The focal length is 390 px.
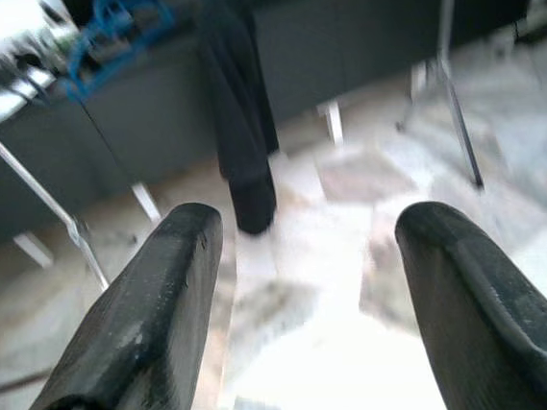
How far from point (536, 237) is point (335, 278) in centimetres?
53.1

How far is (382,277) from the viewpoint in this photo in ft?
3.320

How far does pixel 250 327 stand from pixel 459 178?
0.769m

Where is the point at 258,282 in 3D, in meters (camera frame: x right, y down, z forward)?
(-0.042, 0.216, 1.090)

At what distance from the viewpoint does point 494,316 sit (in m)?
0.060

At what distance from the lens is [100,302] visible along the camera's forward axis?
0.209ft

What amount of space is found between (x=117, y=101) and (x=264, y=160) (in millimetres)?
414

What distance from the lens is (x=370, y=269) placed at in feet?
3.397

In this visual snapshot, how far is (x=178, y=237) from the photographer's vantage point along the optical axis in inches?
3.03

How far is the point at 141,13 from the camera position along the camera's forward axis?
884 mm

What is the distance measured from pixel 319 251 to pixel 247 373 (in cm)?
37.9

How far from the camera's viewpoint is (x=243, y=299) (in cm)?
106.4

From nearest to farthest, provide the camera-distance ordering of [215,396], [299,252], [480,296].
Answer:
[480,296] < [215,396] < [299,252]

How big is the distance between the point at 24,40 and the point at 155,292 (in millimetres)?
1422

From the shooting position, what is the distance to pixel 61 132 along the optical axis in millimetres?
985

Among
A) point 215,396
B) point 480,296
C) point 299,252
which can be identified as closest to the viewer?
point 480,296

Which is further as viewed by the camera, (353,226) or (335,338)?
(353,226)

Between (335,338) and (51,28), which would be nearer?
(335,338)

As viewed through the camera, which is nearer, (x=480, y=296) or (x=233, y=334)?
(x=480, y=296)

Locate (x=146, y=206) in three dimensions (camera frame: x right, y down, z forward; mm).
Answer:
(-427, 6, 1326)

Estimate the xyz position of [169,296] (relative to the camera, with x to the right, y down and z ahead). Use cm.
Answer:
(-1.6, 1.4, 6.2)

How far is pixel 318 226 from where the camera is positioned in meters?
1.182

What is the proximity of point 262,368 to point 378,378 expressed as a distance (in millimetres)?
263
